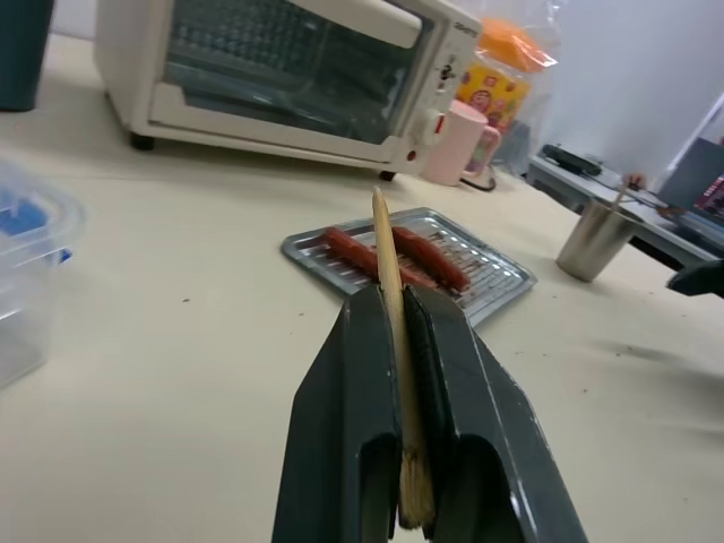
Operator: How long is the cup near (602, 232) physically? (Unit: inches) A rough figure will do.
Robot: around 3 inches
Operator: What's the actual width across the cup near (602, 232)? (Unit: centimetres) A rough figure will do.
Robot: around 5 centimetres
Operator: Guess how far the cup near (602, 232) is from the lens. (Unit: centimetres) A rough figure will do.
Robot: around 47 centimetres
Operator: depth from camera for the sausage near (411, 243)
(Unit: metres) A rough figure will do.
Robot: around 0.38 metres
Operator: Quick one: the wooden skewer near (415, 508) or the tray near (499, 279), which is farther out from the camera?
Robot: the tray
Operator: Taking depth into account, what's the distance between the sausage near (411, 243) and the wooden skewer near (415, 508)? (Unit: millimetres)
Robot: around 322 millimetres
